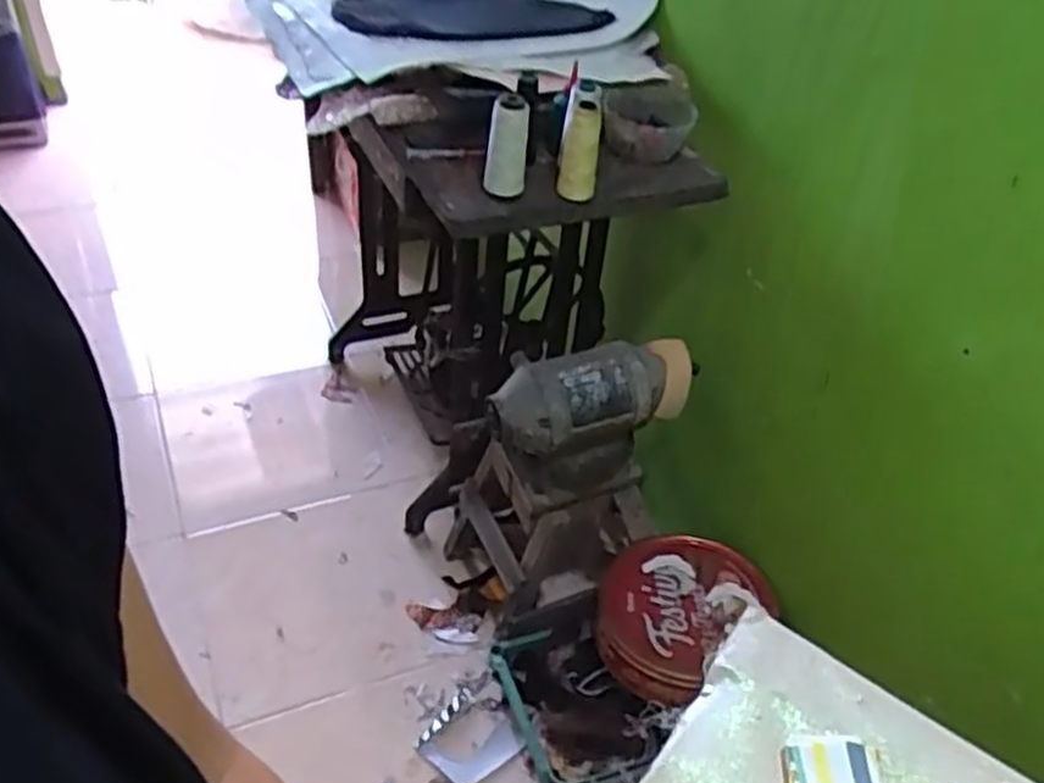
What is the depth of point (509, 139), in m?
1.028
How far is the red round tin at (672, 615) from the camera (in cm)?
135.9
